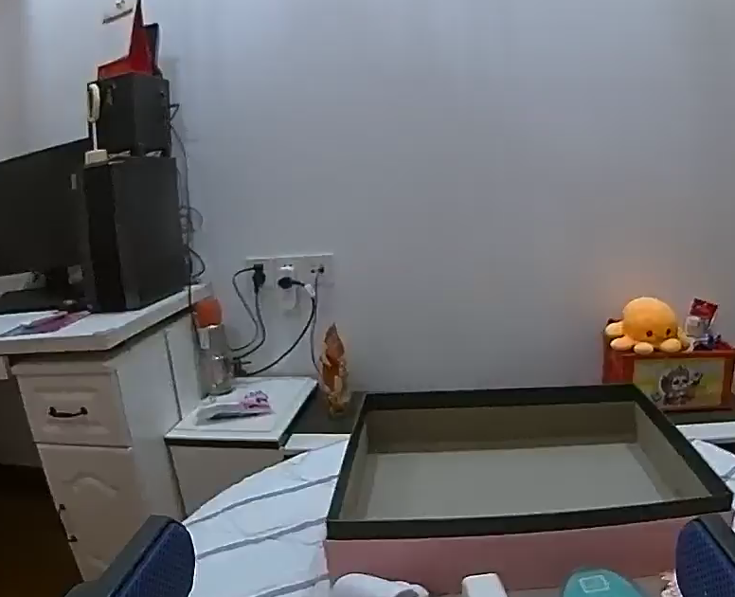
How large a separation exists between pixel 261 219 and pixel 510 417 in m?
1.177

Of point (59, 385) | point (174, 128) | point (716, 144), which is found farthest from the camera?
point (174, 128)

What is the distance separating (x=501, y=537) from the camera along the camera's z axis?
34.3 centimetres

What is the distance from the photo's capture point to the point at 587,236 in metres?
1.477

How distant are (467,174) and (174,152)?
2.730ft

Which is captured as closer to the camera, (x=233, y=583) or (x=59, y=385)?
(x=233, y=583)

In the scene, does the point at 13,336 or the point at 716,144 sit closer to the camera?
the point at 13,336

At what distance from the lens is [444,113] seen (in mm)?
1478

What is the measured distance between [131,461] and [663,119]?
5.192 feet

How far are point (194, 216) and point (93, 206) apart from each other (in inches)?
14.54

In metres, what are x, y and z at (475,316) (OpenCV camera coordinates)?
(0.293, 0.049, 1.563)

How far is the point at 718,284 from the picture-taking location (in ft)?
4.715

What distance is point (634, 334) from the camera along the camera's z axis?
1325mm

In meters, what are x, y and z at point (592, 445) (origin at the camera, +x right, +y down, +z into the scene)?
(0.223, 0.145, 0.538)

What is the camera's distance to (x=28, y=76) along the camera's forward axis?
1.646 metres

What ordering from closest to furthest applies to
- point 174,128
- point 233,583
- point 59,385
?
point 233,583 < point 59,385 < point 174,128

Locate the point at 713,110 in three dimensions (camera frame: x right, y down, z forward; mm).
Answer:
(935, -546, 1350)

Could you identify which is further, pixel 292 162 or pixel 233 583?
pixel 292 162

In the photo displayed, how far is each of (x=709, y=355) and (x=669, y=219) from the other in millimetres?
397

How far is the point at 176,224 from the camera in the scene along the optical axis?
1537 millimetres

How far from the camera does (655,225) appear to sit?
1441 mm

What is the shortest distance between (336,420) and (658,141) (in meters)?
1.131

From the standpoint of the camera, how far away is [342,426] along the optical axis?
1402 millimetres
